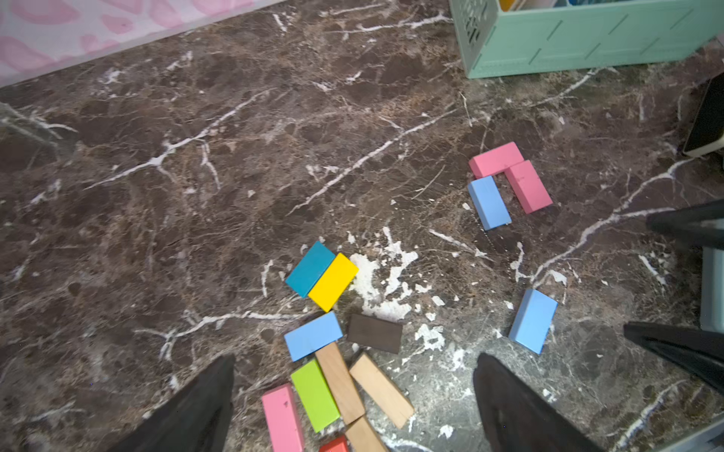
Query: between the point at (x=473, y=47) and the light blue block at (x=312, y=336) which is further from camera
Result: The point at (x=473, y=47)
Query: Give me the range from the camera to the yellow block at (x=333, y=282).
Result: Approximately 11.7 inches
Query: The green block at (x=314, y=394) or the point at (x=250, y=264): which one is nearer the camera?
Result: The green block at (x=314, y=394)
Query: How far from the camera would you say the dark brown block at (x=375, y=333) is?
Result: Approximately 11.2 inches
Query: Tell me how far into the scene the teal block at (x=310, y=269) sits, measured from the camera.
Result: Approximately 11.9 inches
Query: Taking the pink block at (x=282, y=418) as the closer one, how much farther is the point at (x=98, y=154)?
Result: Approximately 3.6 inches
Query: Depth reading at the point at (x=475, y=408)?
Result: Approximately 11.0 inches
